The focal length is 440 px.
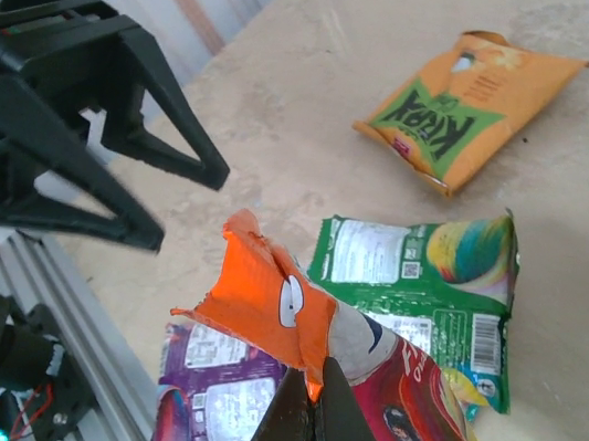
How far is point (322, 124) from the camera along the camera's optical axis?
1.769ft

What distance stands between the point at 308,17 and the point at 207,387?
0.582 meters

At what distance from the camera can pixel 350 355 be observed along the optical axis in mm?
120

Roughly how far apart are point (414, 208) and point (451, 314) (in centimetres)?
15.3

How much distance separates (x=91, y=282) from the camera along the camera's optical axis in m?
0.569

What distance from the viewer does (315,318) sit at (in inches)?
4.24

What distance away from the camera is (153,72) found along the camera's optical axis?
0.656 feet

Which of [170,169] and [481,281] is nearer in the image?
[170,169]

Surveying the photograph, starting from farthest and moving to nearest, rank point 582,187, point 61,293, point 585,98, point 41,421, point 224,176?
point 61,293, point 41,421, point 585,98, point 582,187, point 224,176

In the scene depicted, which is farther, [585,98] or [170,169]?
[585,98]

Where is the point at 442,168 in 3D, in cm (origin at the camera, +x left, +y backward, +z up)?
(-13.2, -38.6, 4.6)

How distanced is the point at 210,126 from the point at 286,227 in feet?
0.836

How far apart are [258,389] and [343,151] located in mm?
275

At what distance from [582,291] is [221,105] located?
532mm

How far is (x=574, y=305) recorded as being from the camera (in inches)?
11.99

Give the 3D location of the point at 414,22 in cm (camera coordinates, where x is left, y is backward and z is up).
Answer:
(-15.8, -57.0, 25.9)

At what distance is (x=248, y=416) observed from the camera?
0.335 m

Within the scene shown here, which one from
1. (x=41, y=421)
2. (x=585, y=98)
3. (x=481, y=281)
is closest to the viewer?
(x=481, y=281)

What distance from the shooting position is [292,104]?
591 millimetres

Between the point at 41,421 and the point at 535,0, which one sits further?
the point at 535,0

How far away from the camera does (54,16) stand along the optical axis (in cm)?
19.0

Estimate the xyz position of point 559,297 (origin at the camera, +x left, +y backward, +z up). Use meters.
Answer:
(-0.196, -0.312, -0.057)

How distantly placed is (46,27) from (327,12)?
58.1 cm
